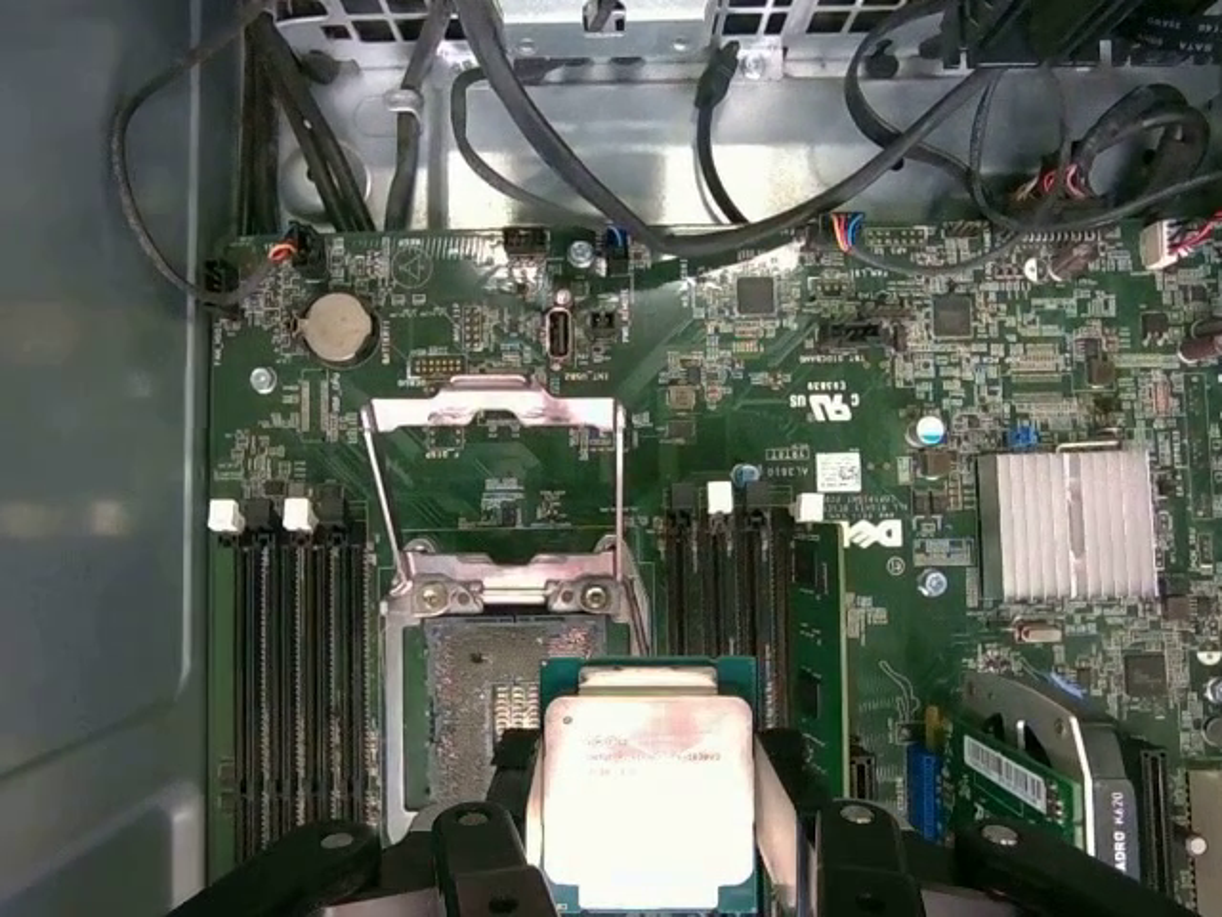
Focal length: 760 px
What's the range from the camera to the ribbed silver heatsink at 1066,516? ~20.8 centimetres.
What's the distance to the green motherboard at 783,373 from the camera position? ~22.2 centimetres.
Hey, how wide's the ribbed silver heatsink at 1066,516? ~4.5 centimetres.
